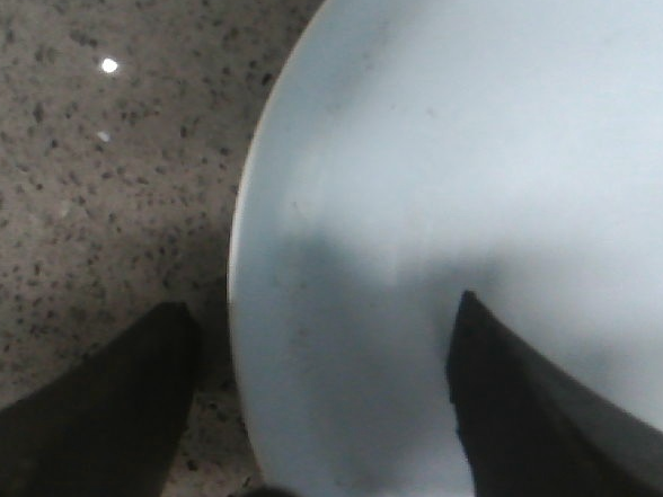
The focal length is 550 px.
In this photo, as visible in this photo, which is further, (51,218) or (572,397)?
(51,218)

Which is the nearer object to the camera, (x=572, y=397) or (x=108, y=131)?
(x=572, y=397)

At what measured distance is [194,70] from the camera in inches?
4.85

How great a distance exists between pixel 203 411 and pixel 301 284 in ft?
0.122

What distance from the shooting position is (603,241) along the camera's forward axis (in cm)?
12.7

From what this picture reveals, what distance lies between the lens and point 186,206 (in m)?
0.125

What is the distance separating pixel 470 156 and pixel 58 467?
0.322 feet

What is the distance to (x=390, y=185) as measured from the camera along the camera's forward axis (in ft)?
0.406

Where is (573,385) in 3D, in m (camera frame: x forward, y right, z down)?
(0.086, 0.037, 0.021)

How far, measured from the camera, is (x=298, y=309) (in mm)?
122

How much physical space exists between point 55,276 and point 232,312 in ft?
0.142

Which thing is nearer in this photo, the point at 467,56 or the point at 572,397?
the point at 572,397

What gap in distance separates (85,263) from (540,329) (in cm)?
10.4

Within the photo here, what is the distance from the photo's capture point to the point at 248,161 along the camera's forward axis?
115mm

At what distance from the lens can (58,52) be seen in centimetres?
12.2

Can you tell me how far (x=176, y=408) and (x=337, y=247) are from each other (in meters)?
0.047

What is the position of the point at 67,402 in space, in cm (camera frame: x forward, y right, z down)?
(7.9, -3.7, 2.2)

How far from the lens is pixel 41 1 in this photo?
0.398ft

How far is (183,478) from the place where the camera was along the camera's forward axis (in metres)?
0.128

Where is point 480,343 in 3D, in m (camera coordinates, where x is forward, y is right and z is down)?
(0.105, 0.028, 0.018)

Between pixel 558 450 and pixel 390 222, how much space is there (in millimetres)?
60
